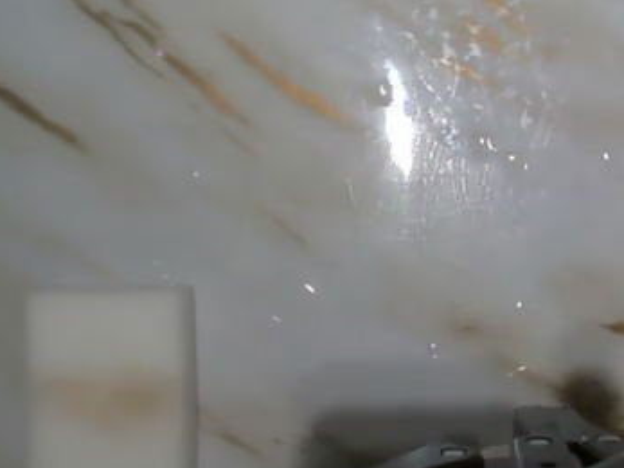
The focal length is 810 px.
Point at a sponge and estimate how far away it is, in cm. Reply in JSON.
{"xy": [112, 337], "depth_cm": 35.8}
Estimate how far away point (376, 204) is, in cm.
39.0
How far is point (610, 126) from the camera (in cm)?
39.5
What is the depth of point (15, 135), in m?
0.39
